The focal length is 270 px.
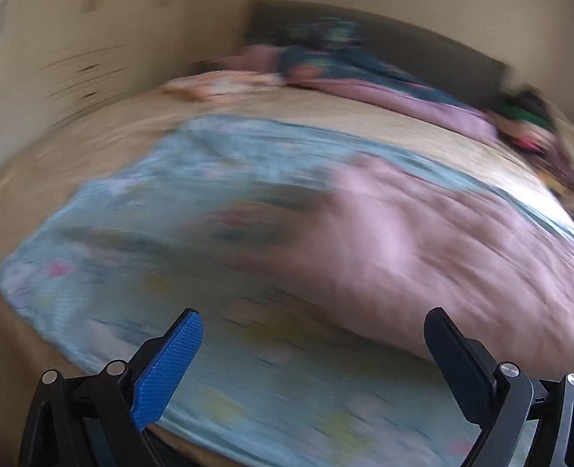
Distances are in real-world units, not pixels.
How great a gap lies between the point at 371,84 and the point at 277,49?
57.8cm

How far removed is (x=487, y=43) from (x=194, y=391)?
2713 mm

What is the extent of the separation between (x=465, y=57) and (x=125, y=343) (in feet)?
7.906

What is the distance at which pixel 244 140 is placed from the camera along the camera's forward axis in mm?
576

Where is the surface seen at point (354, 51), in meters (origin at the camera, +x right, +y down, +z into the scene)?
(0.366, -1.061, 1.298)

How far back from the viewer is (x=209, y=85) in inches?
35.79

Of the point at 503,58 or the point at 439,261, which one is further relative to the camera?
the point at 503,58

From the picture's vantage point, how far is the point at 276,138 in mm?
610

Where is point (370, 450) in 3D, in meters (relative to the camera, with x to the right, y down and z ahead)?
(0.064, 0.180, 0.165)

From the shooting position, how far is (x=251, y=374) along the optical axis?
208 millimetres

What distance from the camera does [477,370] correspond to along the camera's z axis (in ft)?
0.197

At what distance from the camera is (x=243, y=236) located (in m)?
0.332

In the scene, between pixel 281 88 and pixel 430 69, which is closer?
pixel 281 88

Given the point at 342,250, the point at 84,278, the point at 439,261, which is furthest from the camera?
the point at 84,278

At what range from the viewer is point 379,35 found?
1549mm

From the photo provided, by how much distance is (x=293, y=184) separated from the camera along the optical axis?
453mm

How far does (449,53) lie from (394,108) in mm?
1067

